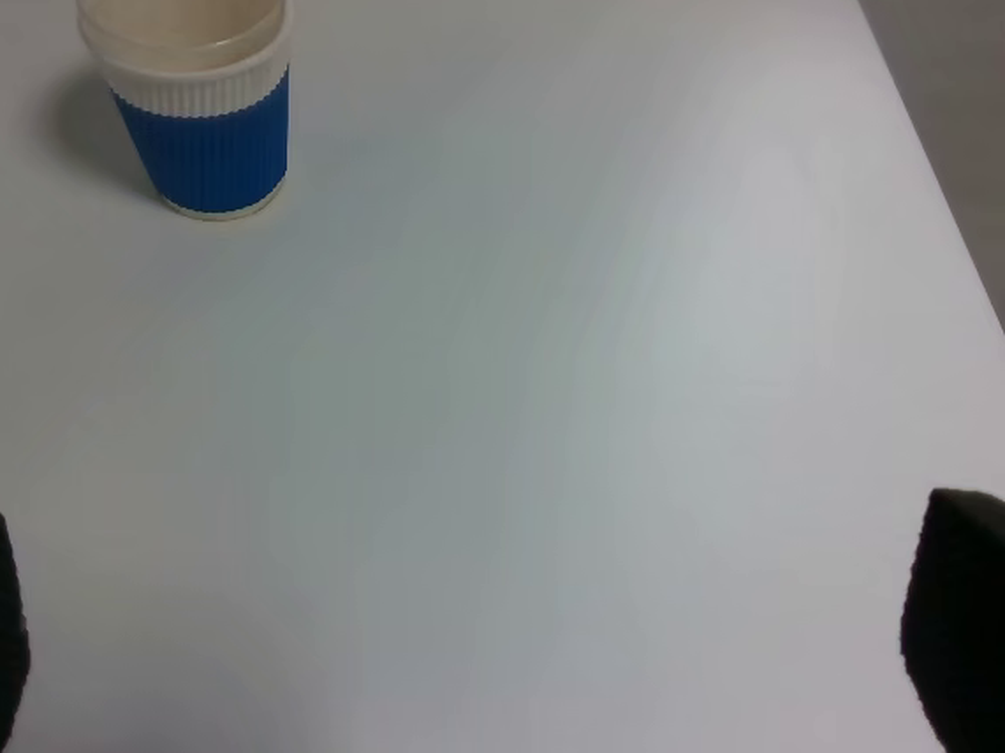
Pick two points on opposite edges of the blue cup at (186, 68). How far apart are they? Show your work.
Real size: about 7.0 cm
Opposite edges: (99, 68), (289, 68)
Apparent size = 289 - 99 = 190 px
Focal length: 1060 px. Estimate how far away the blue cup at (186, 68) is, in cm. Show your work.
Depth = focal length * real size / apparent size = 1060 * 7.0 / 190 = 39.1 cm
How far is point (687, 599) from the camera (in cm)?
37.6
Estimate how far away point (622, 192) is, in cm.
49.2
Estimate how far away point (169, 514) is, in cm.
38.6
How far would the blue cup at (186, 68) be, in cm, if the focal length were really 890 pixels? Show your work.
Depth = focal length * real size / apparent size = 890 * 7.0 / 190 = 32.8 cm
